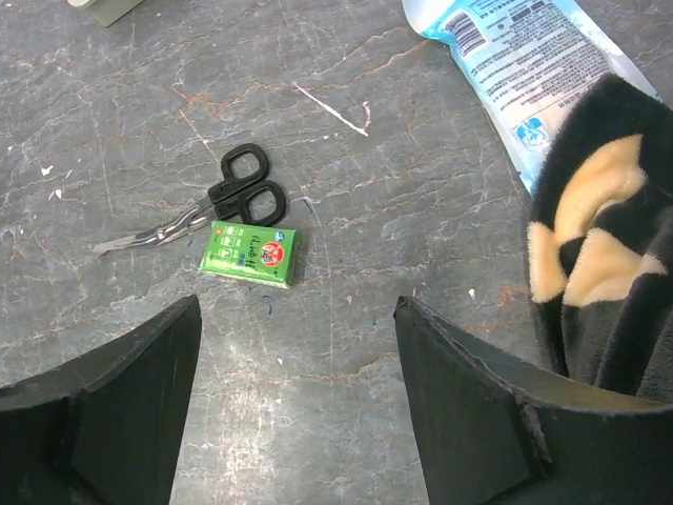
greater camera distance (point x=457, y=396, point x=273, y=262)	point x=273, y=262
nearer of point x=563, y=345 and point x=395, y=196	point x=563, y=345
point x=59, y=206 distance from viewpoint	34 centimetres
